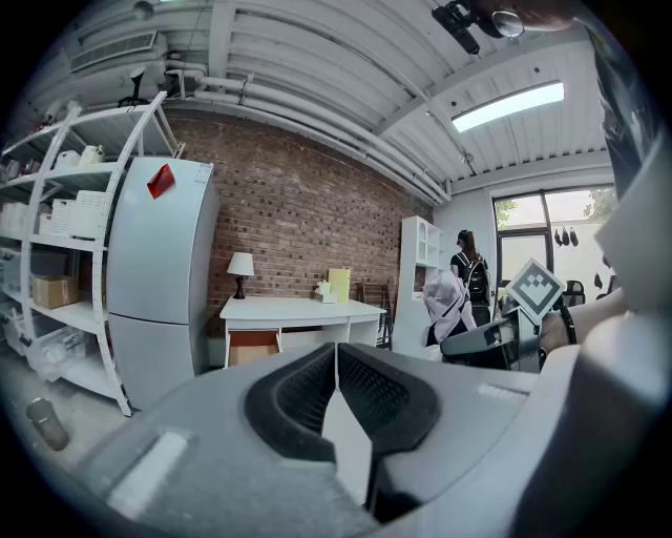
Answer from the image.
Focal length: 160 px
Distance of pixel column 415, row 151 relative to the white desk at column 298, row 310? Answer: Going straight from the white desk at column 298, row 310 to pixel column 415, row 151 covers 2.72 metres.
Check whether the distance from the camera to pixel column 353, row 214 is below 1 metre. Answer: no
For pixel column 415, row 151 and the white desk at column 298, row 310, whose distance to the camera is larger? Answer: For pixel column 415, row 151 versus the white desk at column 298, row 310, the deeper object is pixel column 415, row 151.
